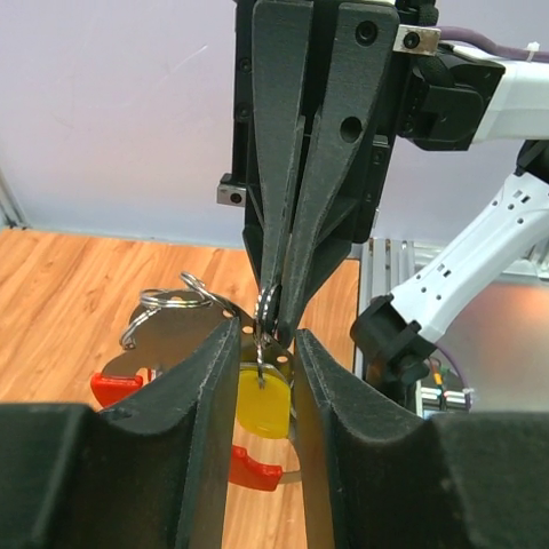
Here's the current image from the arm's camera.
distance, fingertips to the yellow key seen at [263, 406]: 30 mm.
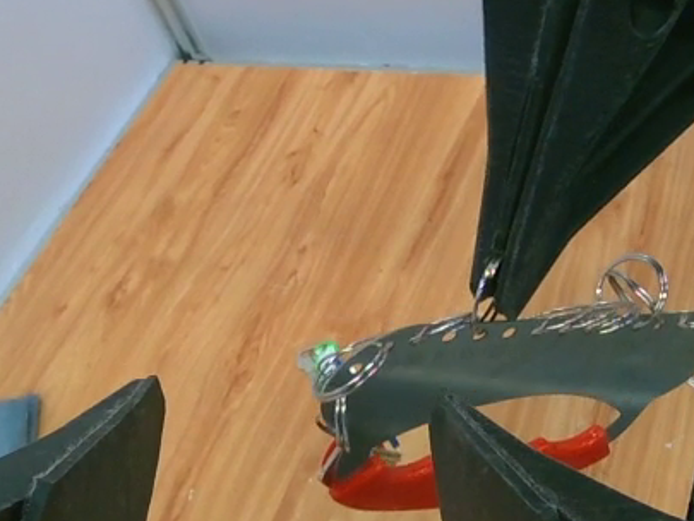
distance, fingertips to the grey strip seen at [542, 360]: 79 mm.
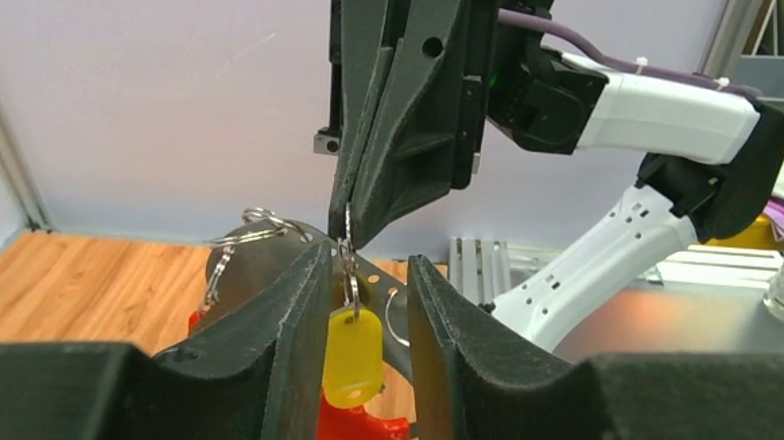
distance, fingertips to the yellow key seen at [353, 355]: 45 mm.
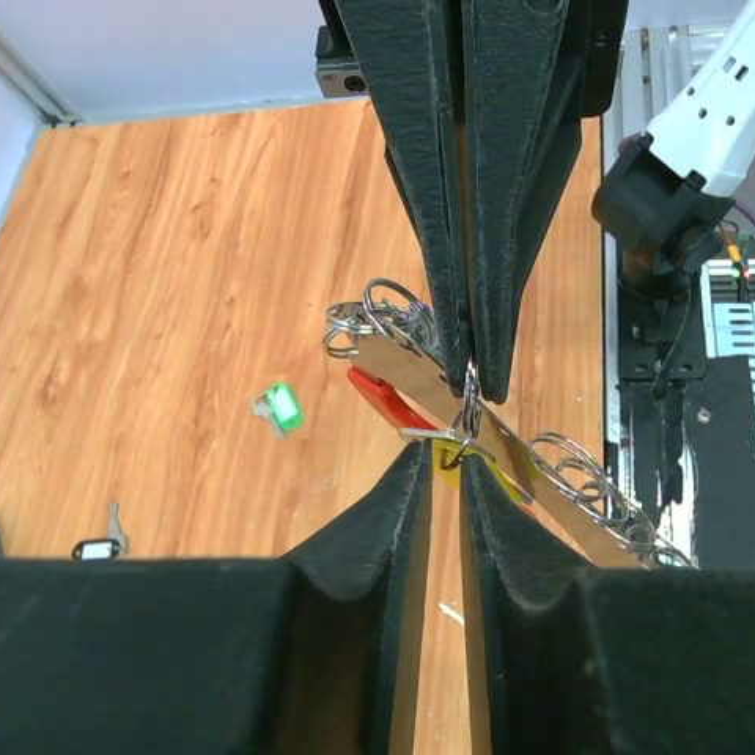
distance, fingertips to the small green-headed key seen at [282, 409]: 442 mm.
